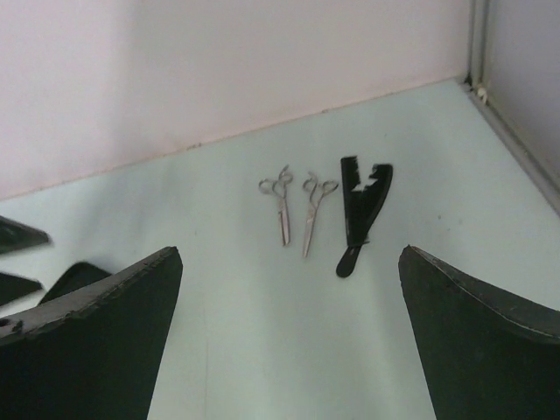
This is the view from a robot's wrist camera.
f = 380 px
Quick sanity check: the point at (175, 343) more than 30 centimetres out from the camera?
Yes
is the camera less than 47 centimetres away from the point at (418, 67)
No
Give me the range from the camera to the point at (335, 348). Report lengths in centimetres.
39.6 centimetres
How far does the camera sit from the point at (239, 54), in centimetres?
65.2 centimetres
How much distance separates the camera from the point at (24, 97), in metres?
0.700 metres
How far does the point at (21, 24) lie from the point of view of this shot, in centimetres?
61.5 centimetres
